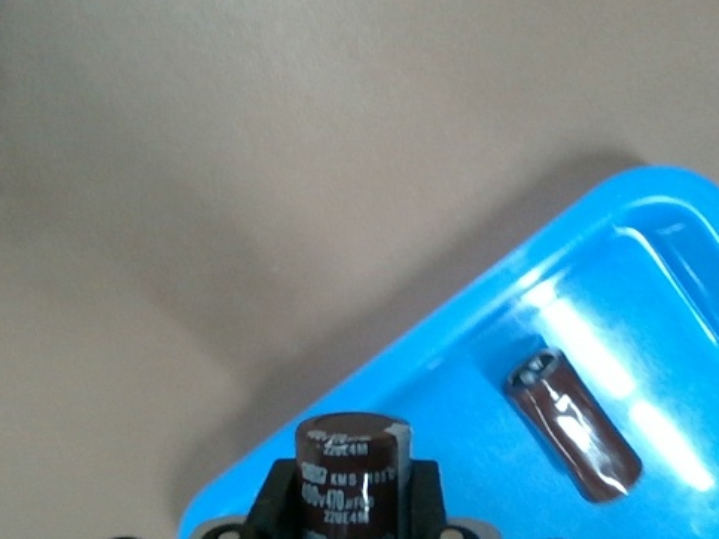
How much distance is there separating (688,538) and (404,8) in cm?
26.6

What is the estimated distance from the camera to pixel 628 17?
23.2cm

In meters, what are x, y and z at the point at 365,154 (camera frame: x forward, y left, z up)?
(0.242, -0.003, 0.048)

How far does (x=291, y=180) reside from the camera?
24.4 centimetres

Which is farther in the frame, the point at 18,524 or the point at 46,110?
the point at 18,524

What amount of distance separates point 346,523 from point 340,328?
0.122m

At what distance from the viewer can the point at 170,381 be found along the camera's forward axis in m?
0.256

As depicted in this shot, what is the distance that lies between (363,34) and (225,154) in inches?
2.92

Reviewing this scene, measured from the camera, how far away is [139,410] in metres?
0.257

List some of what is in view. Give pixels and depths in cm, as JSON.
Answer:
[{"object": "dark brown capacitor", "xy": [347, 514], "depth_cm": 13.3}]

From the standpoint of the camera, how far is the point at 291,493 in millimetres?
146

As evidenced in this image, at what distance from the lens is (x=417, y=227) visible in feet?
0.801

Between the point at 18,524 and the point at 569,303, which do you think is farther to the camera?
the point at 18,524

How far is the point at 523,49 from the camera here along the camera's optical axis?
23.5 centimetres

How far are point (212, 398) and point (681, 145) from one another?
22.8 centimetres

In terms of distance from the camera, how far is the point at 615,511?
0.252 m

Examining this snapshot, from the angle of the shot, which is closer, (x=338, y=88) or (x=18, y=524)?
(x=338, y=88)

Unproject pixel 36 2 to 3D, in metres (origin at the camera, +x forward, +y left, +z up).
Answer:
(0.240, 0.128, 0.106)
